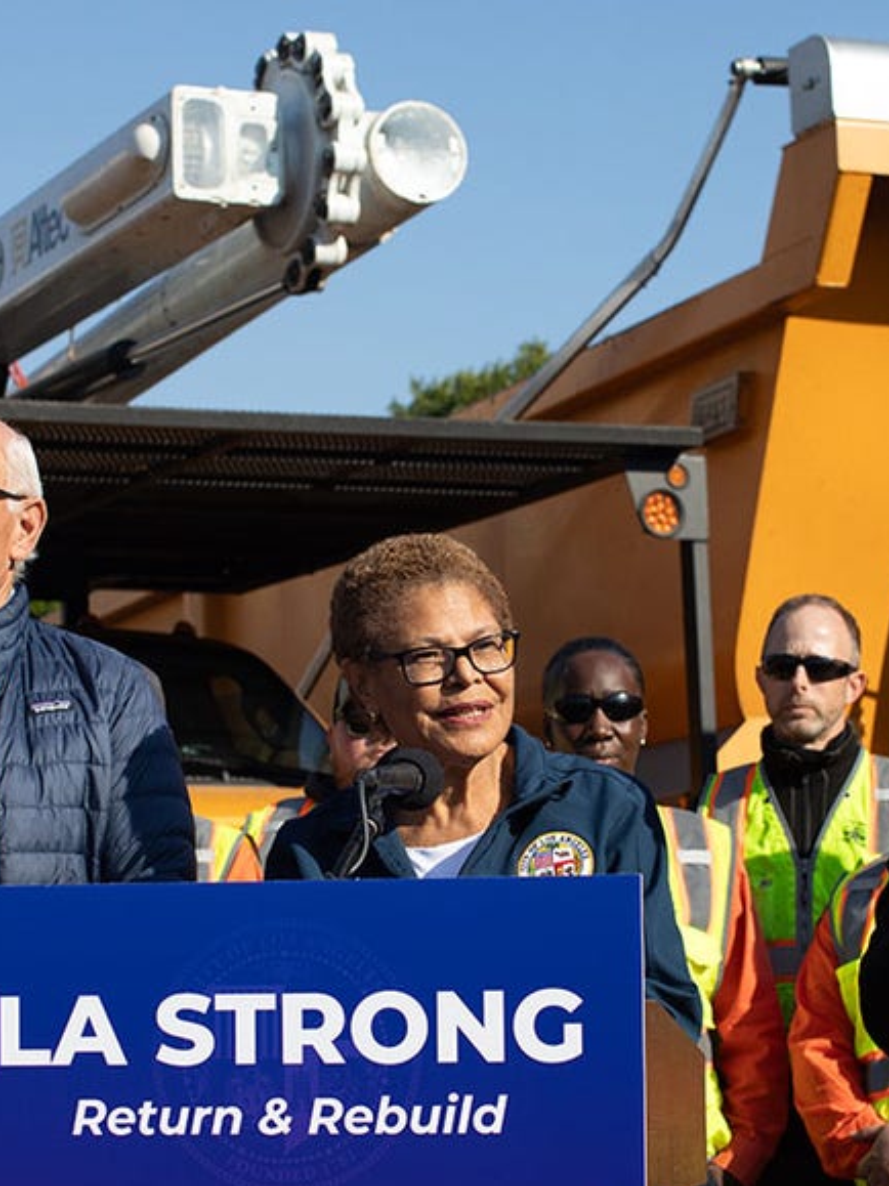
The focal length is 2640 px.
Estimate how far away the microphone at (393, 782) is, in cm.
323.4
